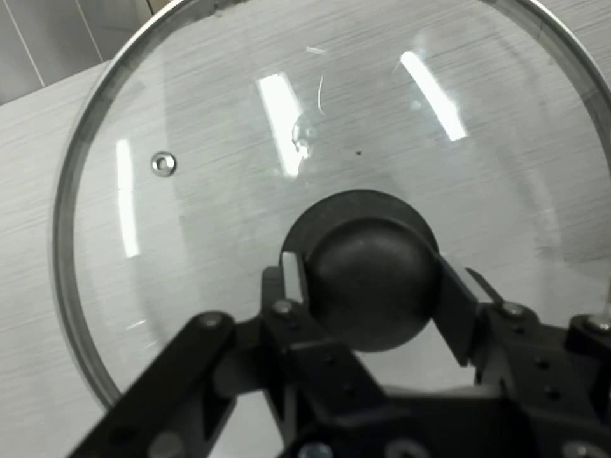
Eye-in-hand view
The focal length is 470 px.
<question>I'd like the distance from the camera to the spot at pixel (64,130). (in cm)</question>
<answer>30.3 centimeters</answer>
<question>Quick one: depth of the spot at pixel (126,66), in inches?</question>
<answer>7.5 inches</answer>
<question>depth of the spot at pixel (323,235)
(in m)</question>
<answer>0.157 meters</answer>
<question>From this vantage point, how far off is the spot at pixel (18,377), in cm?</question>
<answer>35.6 centimeters</answer>
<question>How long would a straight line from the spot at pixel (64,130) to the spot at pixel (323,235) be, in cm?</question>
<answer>23.2 centimeters</answer>
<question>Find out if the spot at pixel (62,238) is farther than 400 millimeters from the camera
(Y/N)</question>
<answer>N</answer>
